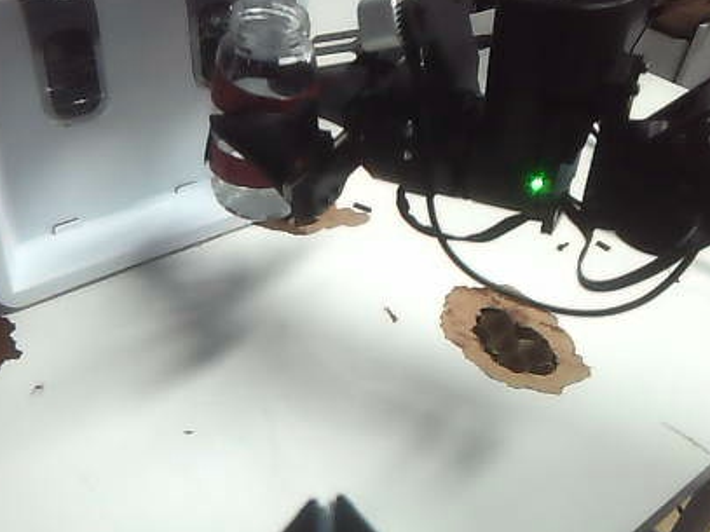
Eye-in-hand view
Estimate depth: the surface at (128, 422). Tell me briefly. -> The depth of the surface at (128, 422) is 0.476 m.
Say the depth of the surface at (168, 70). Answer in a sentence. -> Measured from the camera, the surface at (168, 70) is 0.578 m away.
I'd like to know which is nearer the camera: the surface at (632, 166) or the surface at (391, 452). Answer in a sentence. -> For the surface at (632, 166) versus the surface at (391, 452), closer to the camera is the surface at (632, 166).
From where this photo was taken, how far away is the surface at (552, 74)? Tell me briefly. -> The camera depth at the surface at (552, 74) is 0.360 m.
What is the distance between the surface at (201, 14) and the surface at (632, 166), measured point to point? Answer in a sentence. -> The 3D distance between the surface at (201, 14) and the surface at (632, 166) comes to 0.294 m.
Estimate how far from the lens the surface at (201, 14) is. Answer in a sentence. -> The surface at (201, 14) lies at roughly 0.520 m from the camera.
